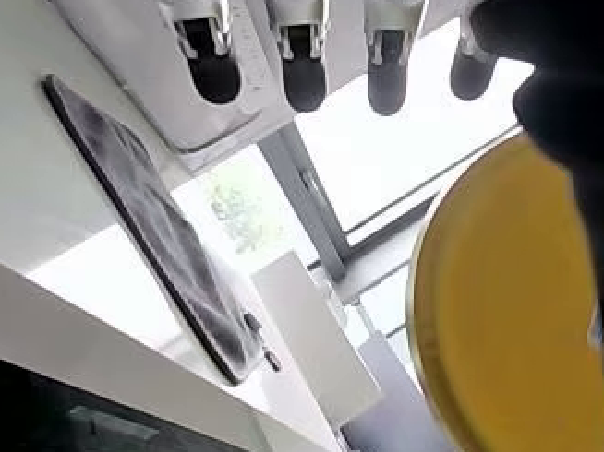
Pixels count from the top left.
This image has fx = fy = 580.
please estimate depth for the spot at pixel (x=180, y=161)
Roughly is fine. Don't use digits.
ninety-seven centimetres
How far away from the viewer does the spot at pixel (x=180, y=141) sit? Roughly is fine. Don't use digits.
ninety-seven centimetres
Who is nearer to the camera, the spot at pixel (x=350, y=356) or the spot at pixel (x=466, y=360)?
the spot at pixel (x=466, y=360)
